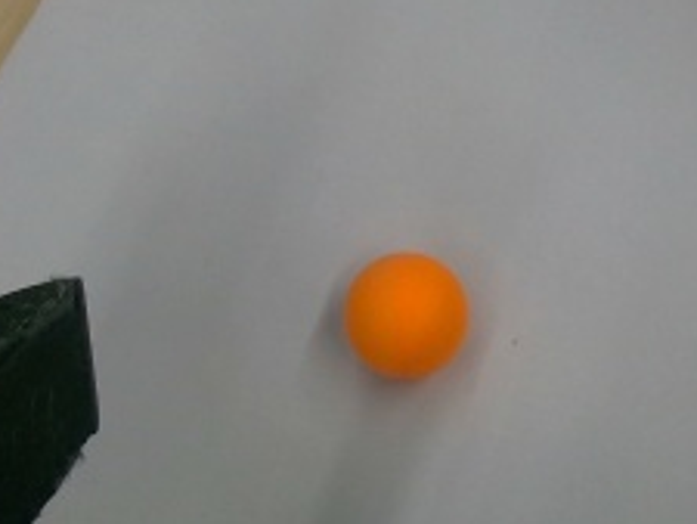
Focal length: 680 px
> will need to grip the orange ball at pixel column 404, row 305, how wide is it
4 centimetres.
